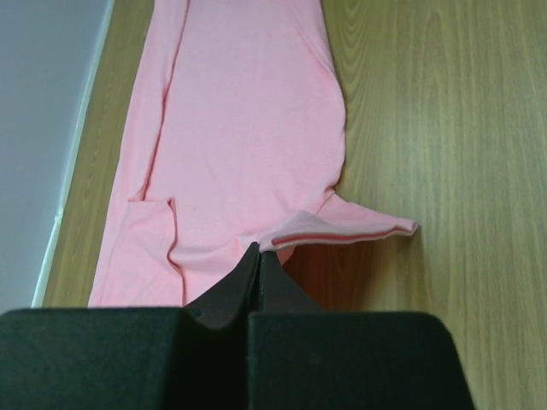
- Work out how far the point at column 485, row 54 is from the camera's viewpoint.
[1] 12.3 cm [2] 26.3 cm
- [2] 26.3 cm
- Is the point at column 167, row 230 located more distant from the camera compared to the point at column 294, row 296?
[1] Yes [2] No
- [1] Yes
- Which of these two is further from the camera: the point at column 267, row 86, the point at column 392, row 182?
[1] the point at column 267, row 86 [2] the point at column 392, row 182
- [1] the point at column 267, row 86
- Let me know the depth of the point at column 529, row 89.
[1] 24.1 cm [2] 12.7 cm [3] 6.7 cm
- [1] 24.1 cm
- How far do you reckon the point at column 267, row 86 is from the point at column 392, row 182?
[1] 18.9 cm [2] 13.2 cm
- [1] 18.9 cm
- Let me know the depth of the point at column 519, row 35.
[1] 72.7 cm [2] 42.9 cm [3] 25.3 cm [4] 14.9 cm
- [3] 25.3 cm
